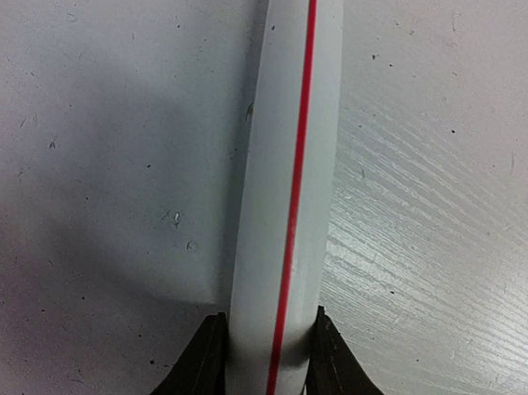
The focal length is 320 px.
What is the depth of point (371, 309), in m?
0.099
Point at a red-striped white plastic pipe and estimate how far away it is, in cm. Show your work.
Position in the image: (287, 197)
Endpoints: (247, 167), (332, 177)
Span in the image = sqrt((332 - 247)**2 + (177 - 167)**2) = 86 px
Physical span ~ 2.7 cm
Depth = focal length * physical span / span in the image = 320 * 2.7 / 86 = 10.0 cm
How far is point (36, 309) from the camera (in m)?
0.088
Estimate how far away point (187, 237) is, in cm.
9.7
